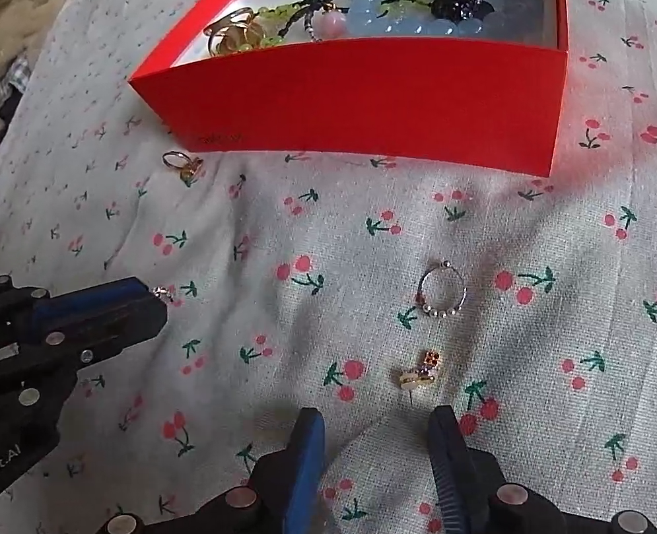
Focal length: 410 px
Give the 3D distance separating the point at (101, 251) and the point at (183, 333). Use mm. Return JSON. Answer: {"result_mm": 85}
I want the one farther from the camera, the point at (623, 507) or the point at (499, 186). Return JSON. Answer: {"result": "point at (499, 186)"}
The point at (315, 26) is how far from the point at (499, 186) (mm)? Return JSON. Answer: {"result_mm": 100}
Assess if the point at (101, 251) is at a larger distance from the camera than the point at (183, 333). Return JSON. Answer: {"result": true}
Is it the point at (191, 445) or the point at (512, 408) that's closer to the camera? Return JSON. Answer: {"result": "point at (512, 408)"}
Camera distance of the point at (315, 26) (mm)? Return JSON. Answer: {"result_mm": 150}
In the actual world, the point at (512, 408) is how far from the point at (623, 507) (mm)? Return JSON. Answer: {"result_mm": 47}
